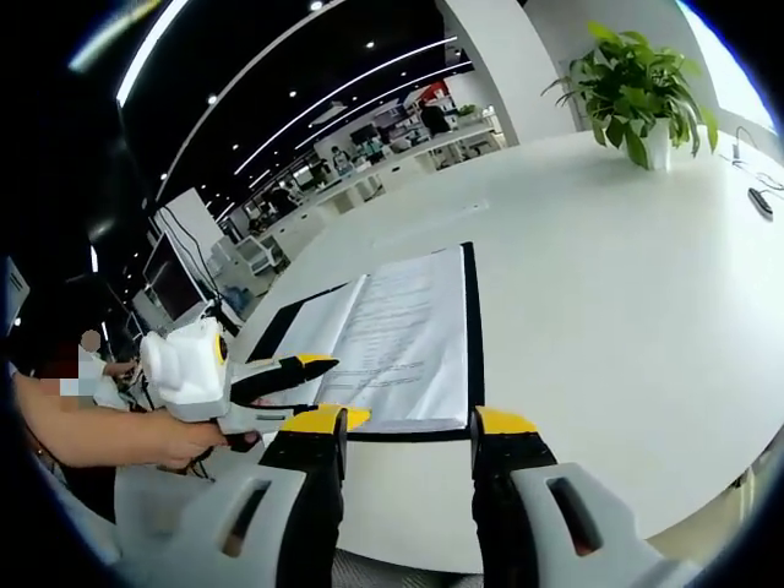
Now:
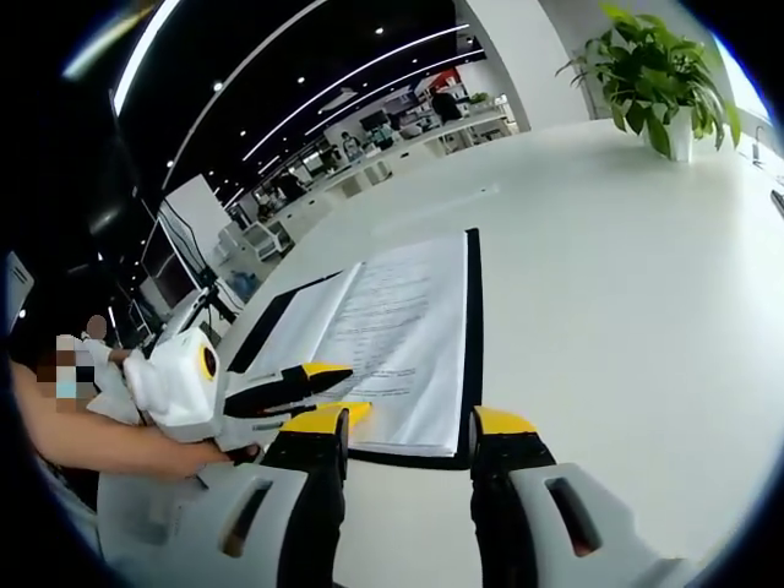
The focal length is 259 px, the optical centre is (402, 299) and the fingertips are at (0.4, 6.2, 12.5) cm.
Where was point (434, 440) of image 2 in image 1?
[447, 414]
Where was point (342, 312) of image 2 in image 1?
[353, 318]
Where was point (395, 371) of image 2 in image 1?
[406, 365]
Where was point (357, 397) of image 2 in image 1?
[371, 389]
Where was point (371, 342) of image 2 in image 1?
[383, 341]
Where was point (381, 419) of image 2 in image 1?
[395, 402]
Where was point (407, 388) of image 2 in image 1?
[418, 376]
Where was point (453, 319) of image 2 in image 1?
[455, 320]
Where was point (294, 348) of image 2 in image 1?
[310, 350]
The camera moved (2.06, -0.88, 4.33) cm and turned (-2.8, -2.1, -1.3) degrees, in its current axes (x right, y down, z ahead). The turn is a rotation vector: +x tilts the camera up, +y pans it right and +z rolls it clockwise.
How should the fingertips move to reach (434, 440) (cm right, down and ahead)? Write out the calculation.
In image 1: (447, 414)
Lens distortion: too large to triangulate
Depth ~ 15.8 cm
Right of the camera ~ 2.2 cm
Down from the camera ~ 9.7 cm
Offset = (right, down, depth) - fingertips = (2.2, 9.7, 15.8) - (0.4, 6.2, 12.5) = (1.8, 3.5, 3.3) cm
If I closed now, would that point be between the fingertips? no
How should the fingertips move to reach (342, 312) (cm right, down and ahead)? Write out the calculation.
In image 1: (353, 318)
Lens distortion: small
With the camera's turn undone = (353, 318) rotated by (2.8, 2.1, 1.3) degrees = (363, 304)
Shift in x = 363 - 342 = 21 px
Pixels from centre = 363 - 402 = -39 px
Depth = (focal length * move right - pixels from centre * move ahead) / shift = (259 * 2.06 - (-39) * 4.33) / 21 = (533.54 - (-168.87)) / 21 = 702.41 / 21 = 33.4 cm
Right of the camera ~ -7.9 cm
Down from the camera ~ 1.8 cm
Offset = (right, down, depth) - fingertips = (-7.9, 1.8, 33.4) - (0.4, 6.2, 12.5) = (-8.3, -4.4, 20.9) cm
If I closed now, would that point be between the fingertips? no
